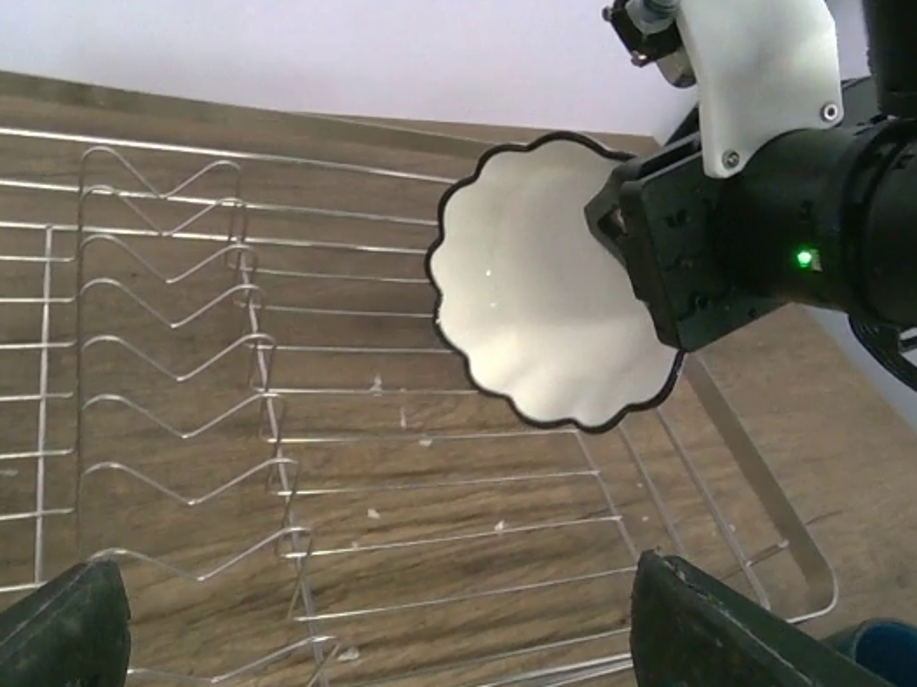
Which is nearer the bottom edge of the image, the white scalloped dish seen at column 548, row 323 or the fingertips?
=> the fingertips
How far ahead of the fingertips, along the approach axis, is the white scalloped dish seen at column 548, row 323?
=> 0.234 m
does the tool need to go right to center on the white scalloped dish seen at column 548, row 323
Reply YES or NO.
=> YES
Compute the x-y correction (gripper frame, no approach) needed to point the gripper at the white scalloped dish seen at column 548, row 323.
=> 0.083 m right and 0.055 m down
